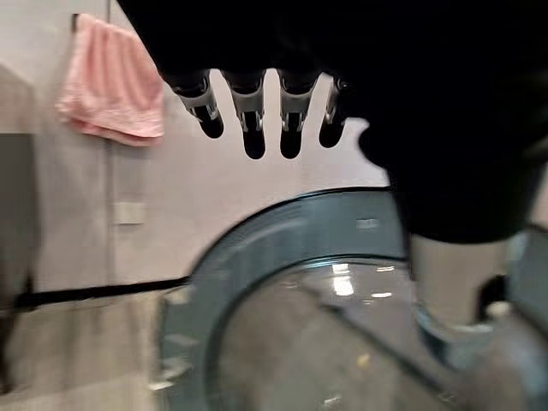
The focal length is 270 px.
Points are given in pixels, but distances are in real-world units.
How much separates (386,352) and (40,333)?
91.7 centimetres

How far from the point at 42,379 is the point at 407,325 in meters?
0.80

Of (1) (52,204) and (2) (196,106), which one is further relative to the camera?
(1) (52,204)

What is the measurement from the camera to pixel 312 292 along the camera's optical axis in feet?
0.60

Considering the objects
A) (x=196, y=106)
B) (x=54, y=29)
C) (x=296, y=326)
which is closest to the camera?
(x=196, y=106)

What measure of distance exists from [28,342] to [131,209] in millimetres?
428

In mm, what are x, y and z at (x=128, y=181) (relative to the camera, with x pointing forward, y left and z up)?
(848, 475, 116)

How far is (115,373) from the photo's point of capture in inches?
25.56

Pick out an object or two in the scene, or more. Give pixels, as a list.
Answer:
- pink towel (112, 86)
- door glass (342, 325)

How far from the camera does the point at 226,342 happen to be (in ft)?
0.65

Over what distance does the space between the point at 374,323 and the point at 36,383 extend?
783 mm

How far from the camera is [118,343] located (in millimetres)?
735

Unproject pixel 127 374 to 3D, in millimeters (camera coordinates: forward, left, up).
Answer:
(653, 369, -382)

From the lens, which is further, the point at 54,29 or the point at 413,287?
the point at 54,29

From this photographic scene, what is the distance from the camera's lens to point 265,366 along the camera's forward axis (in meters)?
0.18

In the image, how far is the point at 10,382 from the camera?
558 millimetres

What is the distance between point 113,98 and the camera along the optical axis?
2.514 feet

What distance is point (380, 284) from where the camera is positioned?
6.79 inches
